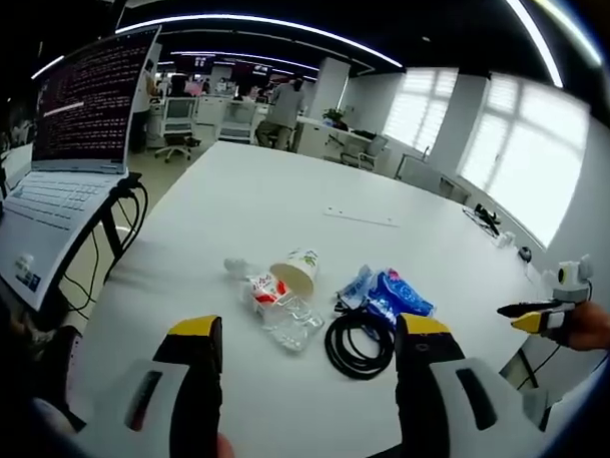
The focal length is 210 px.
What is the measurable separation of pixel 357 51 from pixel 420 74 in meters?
1.782

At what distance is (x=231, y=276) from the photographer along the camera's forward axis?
0.340 metres

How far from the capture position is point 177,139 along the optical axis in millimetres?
2514

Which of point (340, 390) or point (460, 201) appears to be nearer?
point (340, 390)

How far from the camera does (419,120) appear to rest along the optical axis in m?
3.257

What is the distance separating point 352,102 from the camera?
5824mm

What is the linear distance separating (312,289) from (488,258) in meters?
0.958

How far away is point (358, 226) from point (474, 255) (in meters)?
0.596

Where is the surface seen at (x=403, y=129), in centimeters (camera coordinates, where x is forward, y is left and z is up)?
(374.3, -205.7, 207.9)

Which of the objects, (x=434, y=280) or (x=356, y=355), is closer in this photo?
(x=356, y=355)

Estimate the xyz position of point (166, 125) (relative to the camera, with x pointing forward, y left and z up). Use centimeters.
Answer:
(208.7, 182.1, 133.9)

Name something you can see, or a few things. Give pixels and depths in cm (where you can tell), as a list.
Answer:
- coiled black cable (359, 343)
- paper cup (294, 269): 30.7 cm
- laptop (57, 177)
- white table (313, 187): 75.2 cm
- crushed clear plastic bottle (273, 309)
- blue plastic packet (391, 294): 35.3 cm

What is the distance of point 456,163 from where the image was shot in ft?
8.041

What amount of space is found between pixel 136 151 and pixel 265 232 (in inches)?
138.25

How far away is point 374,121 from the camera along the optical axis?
4.733 m

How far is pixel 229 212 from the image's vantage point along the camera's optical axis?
49.0cm

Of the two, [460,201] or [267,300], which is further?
[460,201]

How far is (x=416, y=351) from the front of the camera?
0.063 metres
